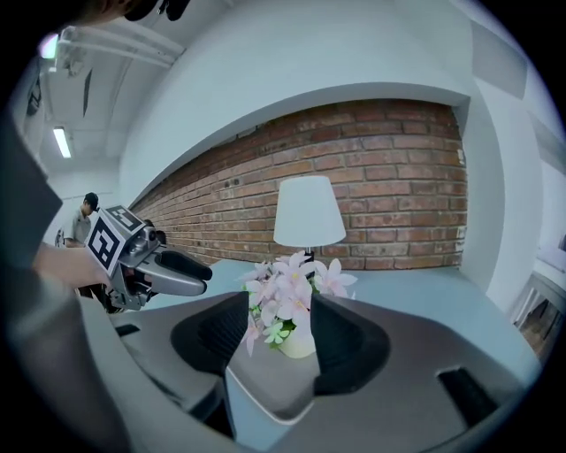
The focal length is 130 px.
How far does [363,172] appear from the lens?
16.46 inches

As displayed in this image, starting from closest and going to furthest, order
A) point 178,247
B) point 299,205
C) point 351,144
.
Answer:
point 299,205
point 351,144
point 178,247

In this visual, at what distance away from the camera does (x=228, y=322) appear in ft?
0.218

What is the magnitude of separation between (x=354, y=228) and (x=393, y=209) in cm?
16.4

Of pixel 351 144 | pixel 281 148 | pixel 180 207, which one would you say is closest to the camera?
pixel 351 144

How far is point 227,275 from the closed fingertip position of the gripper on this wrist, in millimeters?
562

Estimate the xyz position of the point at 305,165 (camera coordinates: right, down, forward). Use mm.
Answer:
(92, -239, 497)

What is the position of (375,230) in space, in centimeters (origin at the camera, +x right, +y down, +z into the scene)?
(34.5, 1.9, 43.7)

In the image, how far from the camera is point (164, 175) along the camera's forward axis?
0.823m

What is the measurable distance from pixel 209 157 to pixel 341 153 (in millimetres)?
715

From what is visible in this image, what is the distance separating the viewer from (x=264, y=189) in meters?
0.587

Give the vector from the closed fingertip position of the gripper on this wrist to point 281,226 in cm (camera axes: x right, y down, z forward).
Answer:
(0.5, -5.1, 24.6)

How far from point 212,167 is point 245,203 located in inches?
12.69

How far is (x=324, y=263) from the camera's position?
542mm

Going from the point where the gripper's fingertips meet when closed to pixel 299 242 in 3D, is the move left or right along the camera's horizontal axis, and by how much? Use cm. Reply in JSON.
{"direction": "right", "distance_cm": 4.7}

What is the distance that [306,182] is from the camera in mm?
310

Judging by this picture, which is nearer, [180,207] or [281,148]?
[281,148]

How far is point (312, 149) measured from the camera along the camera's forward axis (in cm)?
47.3

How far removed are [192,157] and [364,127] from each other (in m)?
0.897

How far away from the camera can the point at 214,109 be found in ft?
1.511

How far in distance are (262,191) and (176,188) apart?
83.5cm

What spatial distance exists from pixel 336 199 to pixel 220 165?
0.621m

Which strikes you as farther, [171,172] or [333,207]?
[171,172]

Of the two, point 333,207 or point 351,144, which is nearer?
point 333,207

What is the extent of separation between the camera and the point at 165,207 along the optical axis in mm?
1039

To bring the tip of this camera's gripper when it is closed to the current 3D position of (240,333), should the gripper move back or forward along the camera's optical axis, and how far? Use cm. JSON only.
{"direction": "back", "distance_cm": 3.0}

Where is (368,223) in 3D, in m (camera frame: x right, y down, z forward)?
(0.318, -0.007, 0.444)
